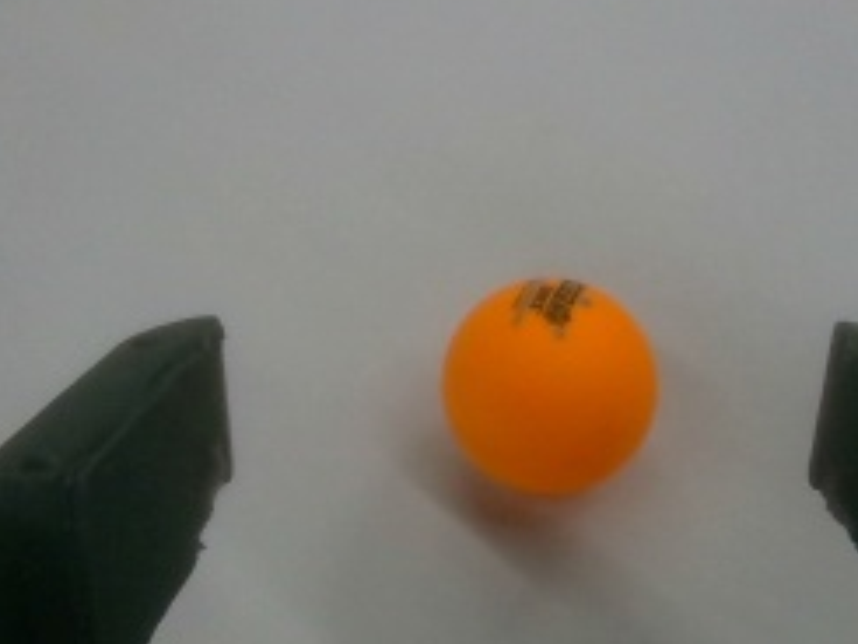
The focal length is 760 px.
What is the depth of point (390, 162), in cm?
20.8
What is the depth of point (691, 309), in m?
0.182
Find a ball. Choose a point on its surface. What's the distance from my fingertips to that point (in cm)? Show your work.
Where the fingertips would meet: at (510, 366), depth ≈ 11.2 cm
Ball: at (551, 390), depth ≈ 12.9 cm
Forward = object depth - fingertip depth = 12.9 - 11.2 = 1.7 cm
Right of the fingertips ≈ 0.8 cm
Down from the fingertips ≈ 0.5 cm
Distance = √(forward² + right² + down²) = √(1.7² + 0.8² + 0.5²) = 1.9 cm
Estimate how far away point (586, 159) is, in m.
0.209
